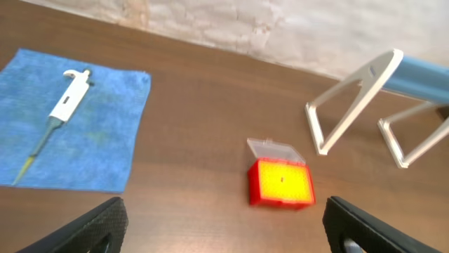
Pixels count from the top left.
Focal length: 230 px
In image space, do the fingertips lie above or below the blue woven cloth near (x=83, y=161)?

below

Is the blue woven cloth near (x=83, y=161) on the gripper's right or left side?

left

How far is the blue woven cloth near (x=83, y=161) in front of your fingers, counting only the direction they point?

26.4 centimeters

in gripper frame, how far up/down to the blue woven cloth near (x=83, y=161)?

down: 17.3 centimeters

